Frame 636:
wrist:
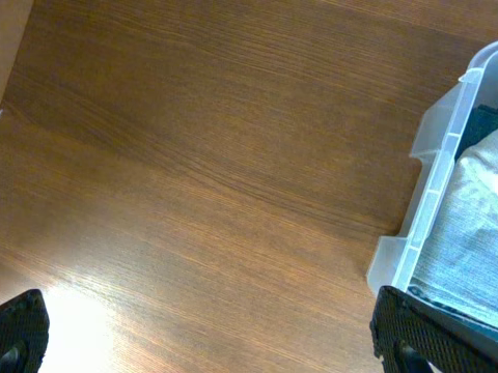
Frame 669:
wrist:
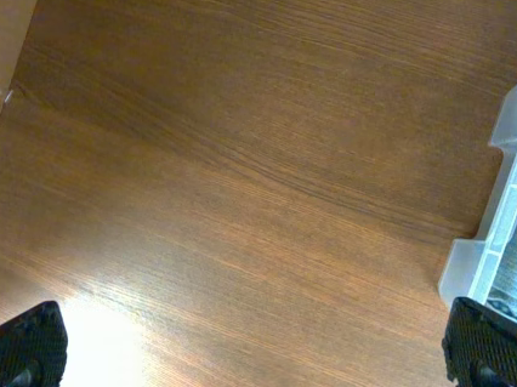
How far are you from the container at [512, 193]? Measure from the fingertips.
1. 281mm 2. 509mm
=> 1
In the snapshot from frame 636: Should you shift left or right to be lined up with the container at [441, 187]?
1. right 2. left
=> 1
